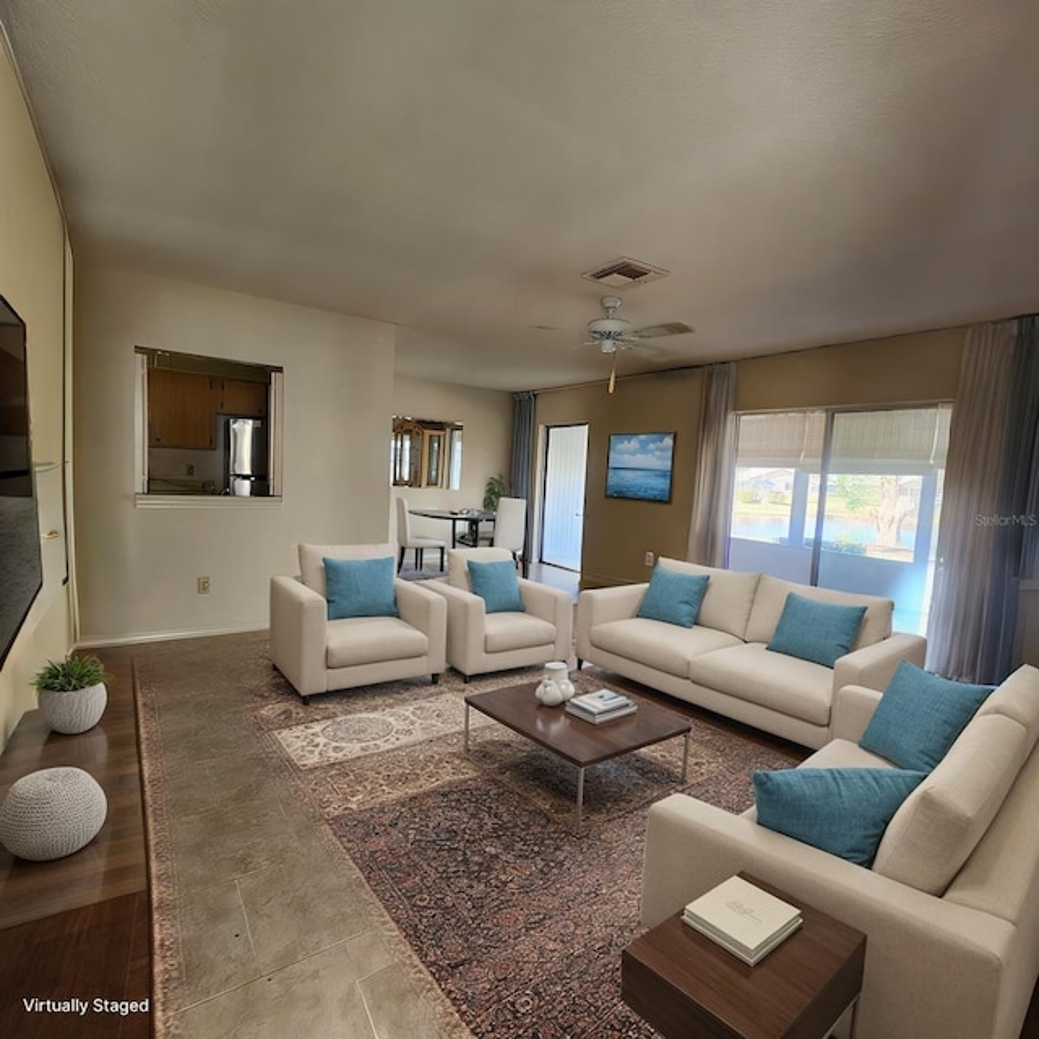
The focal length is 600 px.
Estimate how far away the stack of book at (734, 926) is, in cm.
127.4
